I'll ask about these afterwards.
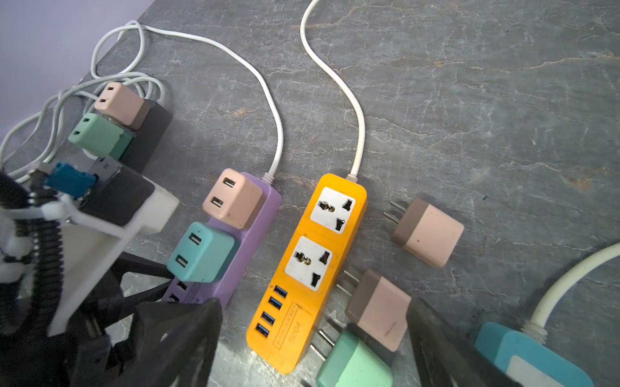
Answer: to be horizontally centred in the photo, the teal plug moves right.
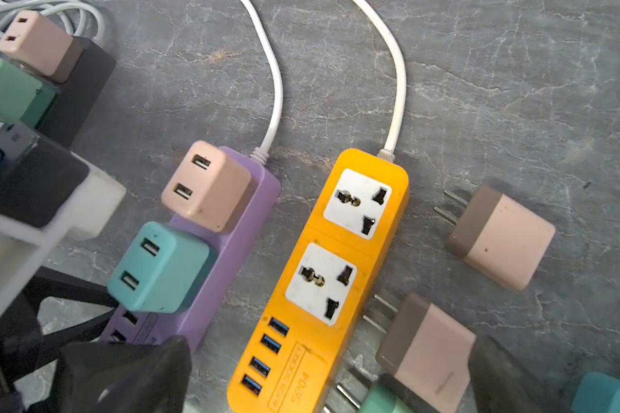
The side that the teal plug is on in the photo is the left.
